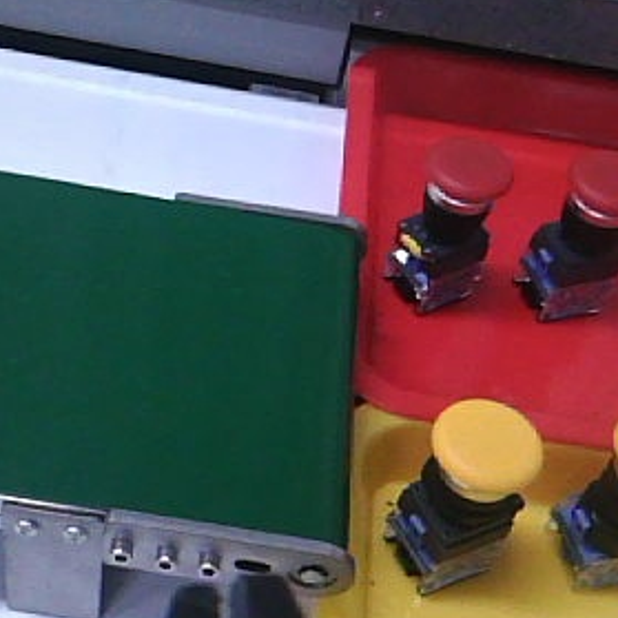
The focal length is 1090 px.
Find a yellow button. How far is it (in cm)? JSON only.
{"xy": [488, 450], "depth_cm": 36.1}
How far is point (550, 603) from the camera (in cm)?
41.2
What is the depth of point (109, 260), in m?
0.411
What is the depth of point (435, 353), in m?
0.486
